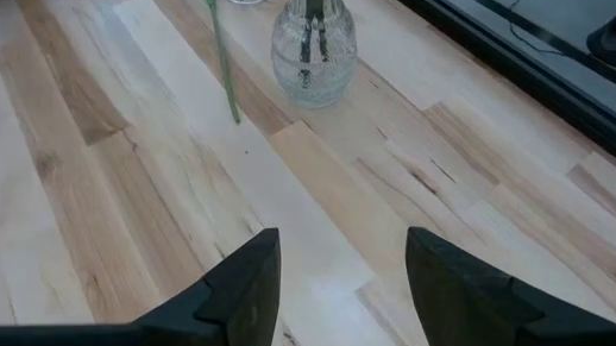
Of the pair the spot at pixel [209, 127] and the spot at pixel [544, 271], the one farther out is the spot at pixel [209, 127].
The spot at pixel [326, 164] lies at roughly 32.5 cm from the camera.
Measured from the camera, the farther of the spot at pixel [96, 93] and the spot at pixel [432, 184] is the spot at pixel [96, 93].
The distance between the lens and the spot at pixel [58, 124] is 35.6 cm.
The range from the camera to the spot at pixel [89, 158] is 33.4 cm.
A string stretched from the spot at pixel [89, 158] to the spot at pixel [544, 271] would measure 37.1 cm.
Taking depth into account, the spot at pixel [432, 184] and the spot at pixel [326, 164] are 8.7 cm apart.
